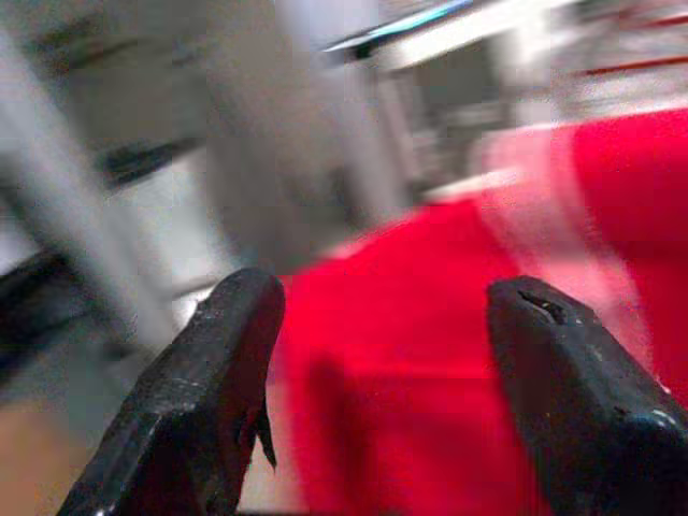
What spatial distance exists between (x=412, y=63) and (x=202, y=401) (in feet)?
3.21

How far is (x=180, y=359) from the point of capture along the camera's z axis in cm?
6.7

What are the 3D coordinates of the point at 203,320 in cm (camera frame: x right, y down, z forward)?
(-2.5, 1.1, 7.5)

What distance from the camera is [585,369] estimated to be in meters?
0.07

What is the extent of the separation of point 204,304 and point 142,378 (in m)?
0.02

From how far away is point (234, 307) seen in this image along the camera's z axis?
3.03 inches

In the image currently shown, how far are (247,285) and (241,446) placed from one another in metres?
0.03

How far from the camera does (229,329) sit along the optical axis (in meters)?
0.07

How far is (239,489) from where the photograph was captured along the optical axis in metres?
0.06

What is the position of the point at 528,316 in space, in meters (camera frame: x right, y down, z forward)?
(0.032, 0.011, 0.080)

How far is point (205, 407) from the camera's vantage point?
0.198ft

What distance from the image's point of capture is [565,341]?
70mm

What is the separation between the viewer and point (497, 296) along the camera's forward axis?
9.0cm

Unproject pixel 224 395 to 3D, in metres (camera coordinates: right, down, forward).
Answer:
(-0.018, 0.020, 0.063)

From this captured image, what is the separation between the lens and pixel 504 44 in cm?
93.4

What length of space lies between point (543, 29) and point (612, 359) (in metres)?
1.06
